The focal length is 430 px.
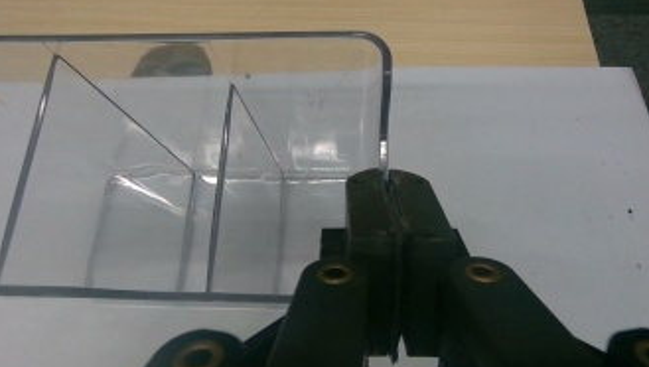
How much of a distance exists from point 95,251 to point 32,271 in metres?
0.028

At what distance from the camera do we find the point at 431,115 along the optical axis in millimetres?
207

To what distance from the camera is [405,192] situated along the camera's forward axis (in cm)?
9.6

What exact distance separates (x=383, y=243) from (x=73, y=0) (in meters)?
0.300

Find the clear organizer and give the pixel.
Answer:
[174,170]

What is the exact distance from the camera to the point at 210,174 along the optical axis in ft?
0.678

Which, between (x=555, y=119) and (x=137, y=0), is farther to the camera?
(x=137, y=0)

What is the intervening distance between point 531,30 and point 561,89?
0.058 meters

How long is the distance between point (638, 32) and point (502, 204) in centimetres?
105.9

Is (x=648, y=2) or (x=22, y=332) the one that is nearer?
(x=22, y=332)

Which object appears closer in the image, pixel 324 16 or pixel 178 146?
pixel 178 146

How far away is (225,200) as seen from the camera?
0.202 metres

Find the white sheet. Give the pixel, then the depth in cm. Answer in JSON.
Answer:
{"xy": [543, 143], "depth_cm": 19.8}

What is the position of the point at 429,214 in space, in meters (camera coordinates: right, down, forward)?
(0.021, 0.006, 0.087)

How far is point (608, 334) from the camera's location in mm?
167

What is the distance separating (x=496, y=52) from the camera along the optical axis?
241mm

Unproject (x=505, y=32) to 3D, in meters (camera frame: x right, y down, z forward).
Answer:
(0.107, -0.089, 0.245)

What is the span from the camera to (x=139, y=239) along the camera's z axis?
200 mm

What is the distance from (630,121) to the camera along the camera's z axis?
7.81 inches
